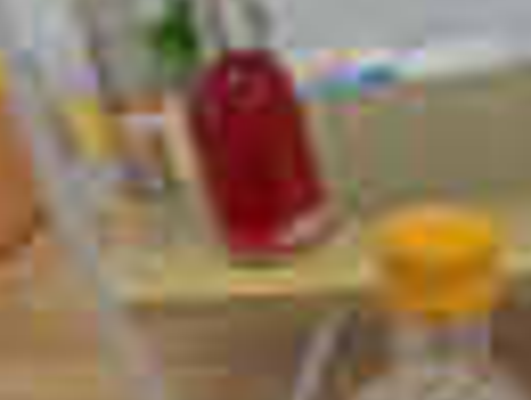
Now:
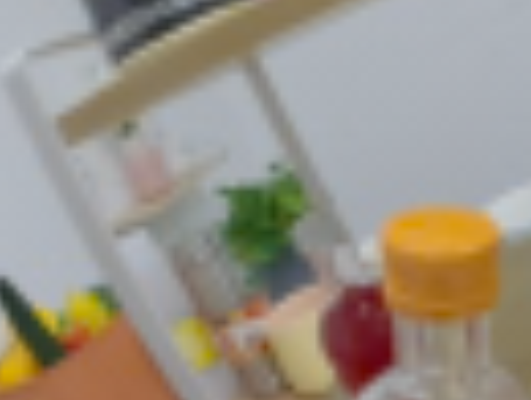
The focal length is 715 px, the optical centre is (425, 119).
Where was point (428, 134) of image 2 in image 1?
out of view
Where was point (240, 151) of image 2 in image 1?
out of view
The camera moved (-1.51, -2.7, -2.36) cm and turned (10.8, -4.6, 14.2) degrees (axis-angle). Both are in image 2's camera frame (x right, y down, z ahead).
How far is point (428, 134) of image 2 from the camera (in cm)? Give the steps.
Match in image 1: out of view, so can't triangulate
Depth ≈ 211.9 cm
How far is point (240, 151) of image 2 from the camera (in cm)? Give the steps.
Match in image 1: out of view, so can't triangulate
Depth ≈ 220.8 cm
